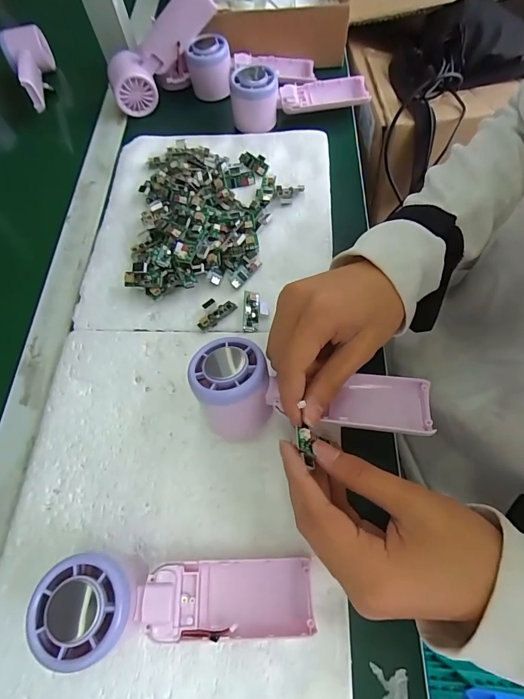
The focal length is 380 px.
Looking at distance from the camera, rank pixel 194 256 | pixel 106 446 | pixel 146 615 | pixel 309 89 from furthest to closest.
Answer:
pixel 309 89 → pixel 194 256 → pixel 106 446 → pixel 146 615

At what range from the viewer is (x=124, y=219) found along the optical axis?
40.8cm

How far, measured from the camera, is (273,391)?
271 mm

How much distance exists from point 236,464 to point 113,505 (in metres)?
0.10

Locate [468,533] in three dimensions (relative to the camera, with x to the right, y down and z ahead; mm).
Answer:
(109, 97, 205)

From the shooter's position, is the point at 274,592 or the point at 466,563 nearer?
the point at 466,563

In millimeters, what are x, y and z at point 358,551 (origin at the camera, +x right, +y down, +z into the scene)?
(50, 105, 202)

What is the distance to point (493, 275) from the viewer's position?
0.29 metres

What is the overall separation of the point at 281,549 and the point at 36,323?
309 mm

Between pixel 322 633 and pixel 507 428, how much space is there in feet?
0.58

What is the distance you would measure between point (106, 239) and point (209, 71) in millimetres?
257

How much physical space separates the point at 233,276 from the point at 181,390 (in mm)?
119

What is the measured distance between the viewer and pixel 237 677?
0.792ft

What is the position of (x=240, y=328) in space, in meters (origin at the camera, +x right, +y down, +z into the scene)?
(-0.021, -0.020, 0.351)

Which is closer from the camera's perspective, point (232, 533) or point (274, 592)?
point (274, 592)

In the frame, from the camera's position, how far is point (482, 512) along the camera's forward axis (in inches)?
9.02

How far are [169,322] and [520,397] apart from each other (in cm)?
27.9

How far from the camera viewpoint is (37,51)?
1.693ft

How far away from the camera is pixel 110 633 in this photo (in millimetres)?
215

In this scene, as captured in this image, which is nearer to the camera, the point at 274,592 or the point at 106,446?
the point at 274,592

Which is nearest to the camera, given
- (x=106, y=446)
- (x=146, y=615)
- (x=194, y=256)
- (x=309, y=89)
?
(x=146, y=615)

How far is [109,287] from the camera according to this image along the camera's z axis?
1.209ft

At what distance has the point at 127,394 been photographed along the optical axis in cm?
32.5
